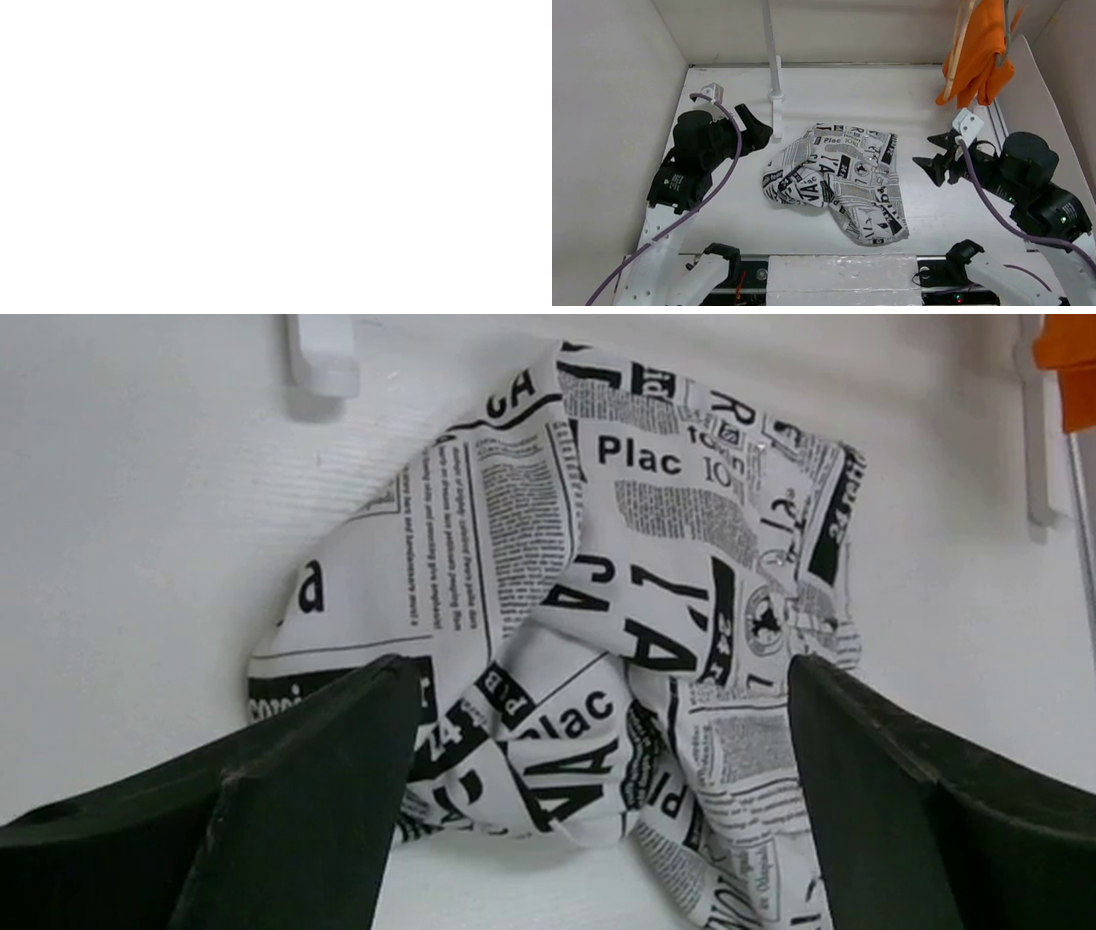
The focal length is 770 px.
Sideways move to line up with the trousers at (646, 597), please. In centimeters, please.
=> 1.5cm right.
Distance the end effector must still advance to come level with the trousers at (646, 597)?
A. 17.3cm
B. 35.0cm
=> A
